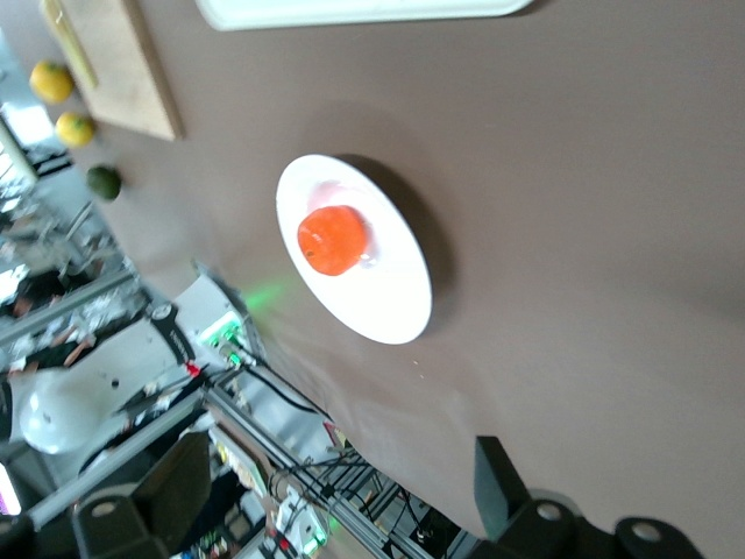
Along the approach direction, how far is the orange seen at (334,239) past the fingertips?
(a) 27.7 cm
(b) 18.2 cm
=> (a)
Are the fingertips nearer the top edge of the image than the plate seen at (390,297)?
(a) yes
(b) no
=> (b)
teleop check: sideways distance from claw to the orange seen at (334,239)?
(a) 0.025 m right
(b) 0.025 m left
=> (b)
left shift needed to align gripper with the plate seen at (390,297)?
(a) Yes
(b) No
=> (b)
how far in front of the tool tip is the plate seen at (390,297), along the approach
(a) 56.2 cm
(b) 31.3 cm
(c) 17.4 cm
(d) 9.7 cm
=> (b)
